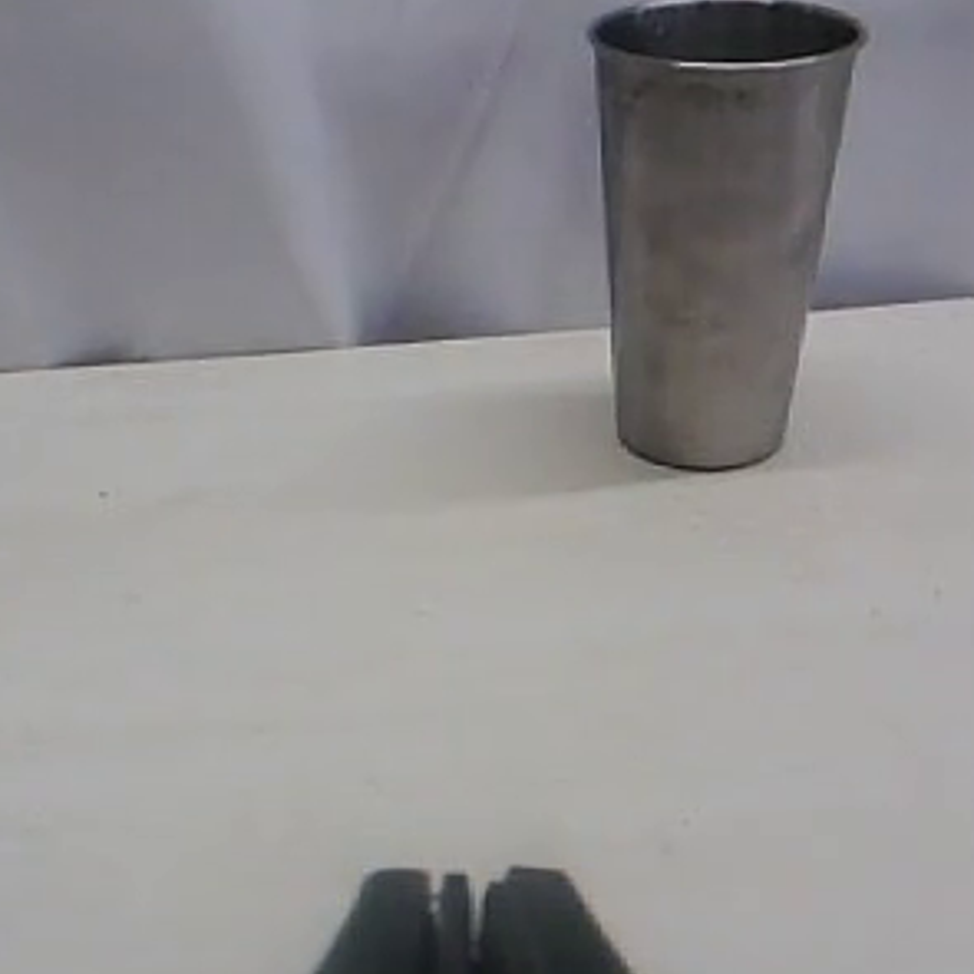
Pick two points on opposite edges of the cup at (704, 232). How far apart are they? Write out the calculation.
Real size: about 7.0 cm
Edges: (609, 232), (823, 232)
Size in the image = 823 - 609 = 214 px
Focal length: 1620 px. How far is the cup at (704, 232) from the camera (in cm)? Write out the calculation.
Distance = focal length * real size / size in the image = 1620 * 7.0 / 214 = 53.0 cm
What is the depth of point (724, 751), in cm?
43.8
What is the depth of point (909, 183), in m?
0.68
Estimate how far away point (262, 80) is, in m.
0.62
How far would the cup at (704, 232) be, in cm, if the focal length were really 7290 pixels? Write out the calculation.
Distance = focal length * real size / size in the image = 7290 * 7.0 / 214 = 238.5 cm
